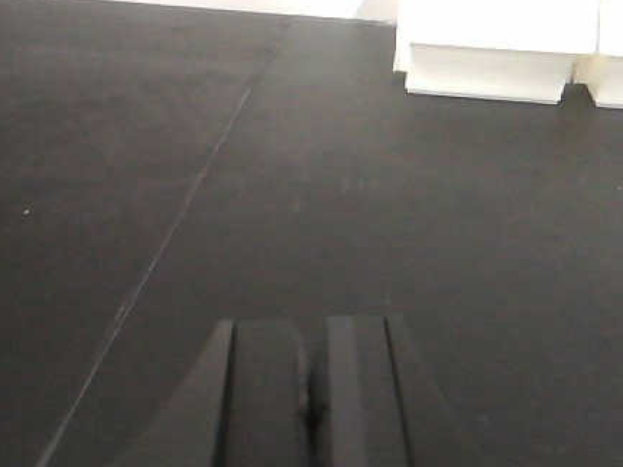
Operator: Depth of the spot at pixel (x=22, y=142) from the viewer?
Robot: 51.2 cm.
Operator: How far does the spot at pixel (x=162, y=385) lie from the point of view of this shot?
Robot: 32.1 cm.
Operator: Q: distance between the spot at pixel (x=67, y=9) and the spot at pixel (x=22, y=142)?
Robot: 33.4 cm.
